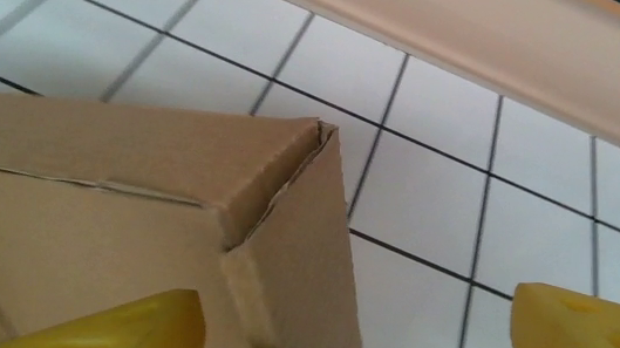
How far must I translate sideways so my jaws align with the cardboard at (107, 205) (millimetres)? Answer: Left by 49 mm.
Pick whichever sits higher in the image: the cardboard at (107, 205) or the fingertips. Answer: The cardboard at (107, 205).
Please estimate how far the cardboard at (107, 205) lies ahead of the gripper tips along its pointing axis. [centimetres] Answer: 0.8 cm.
